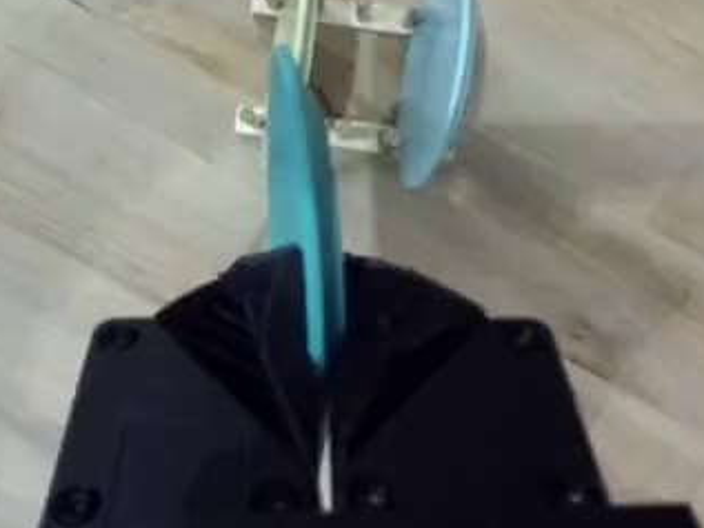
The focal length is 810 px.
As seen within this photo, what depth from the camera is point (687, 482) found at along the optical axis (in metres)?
0.503

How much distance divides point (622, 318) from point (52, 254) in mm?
341

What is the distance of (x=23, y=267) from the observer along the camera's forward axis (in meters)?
0.481

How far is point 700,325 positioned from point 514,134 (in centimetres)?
15.8

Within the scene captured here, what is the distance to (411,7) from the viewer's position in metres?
0.452

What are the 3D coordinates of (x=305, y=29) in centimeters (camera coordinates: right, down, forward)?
(-2.1, -10.3, 35.0)

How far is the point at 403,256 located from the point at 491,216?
0.187 ft

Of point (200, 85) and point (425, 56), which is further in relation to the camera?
point (200, 85)

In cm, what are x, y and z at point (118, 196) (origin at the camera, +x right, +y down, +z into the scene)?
(-13.9, -4.0, 47.6)

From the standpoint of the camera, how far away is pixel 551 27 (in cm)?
46.6

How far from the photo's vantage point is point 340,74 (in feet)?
1.530

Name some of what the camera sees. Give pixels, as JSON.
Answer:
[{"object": "turquoise plate", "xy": [303, 216]}, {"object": "dish rack", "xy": [305, 56]}]

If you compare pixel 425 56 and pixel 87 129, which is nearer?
pixel 425 56

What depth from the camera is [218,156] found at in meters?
0.473

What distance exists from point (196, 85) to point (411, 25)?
0.424 ft

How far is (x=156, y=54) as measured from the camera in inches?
18.30

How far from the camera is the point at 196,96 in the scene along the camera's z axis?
46.9cm
